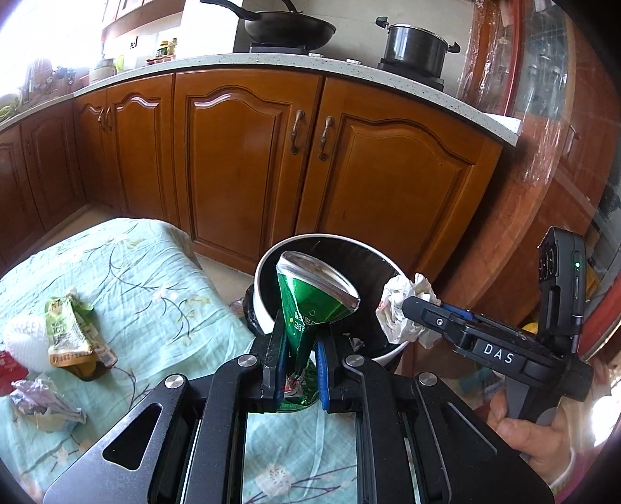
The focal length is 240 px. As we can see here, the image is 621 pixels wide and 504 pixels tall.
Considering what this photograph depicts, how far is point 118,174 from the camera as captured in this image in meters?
0.805

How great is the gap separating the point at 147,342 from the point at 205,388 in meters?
0.187

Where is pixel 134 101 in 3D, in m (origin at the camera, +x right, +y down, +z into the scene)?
(-0.592, -0.551, 0.574)

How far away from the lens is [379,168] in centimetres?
51.5

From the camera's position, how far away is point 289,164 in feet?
1.886

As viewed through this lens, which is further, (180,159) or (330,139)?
(180,159)

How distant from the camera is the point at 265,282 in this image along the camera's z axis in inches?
10.65

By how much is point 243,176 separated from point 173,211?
0.375 m

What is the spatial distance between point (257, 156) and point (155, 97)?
1.454 ft

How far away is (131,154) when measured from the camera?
2.362 ft

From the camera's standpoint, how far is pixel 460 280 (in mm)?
596

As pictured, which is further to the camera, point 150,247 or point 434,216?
point 434,216

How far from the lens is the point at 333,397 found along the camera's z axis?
0.064 m

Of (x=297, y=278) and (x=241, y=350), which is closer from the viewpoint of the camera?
(x=297, y=278)

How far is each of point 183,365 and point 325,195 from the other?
0.518 metres

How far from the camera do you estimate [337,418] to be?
180 millimetres

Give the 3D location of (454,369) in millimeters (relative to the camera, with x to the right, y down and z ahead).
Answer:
(570, 421, 667)

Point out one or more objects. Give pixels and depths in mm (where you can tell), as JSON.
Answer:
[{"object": "crushed green can", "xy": [310, 298], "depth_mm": 93}, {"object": "wok", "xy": [291, 27]}, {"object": "black liner", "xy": [373, 266], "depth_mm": 343}, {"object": "red wrapper", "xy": [9, 372]}, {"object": "green snack pouch", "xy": [70, 333]}, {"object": "pale green floral cloth", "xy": [147, 279], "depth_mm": 257}]
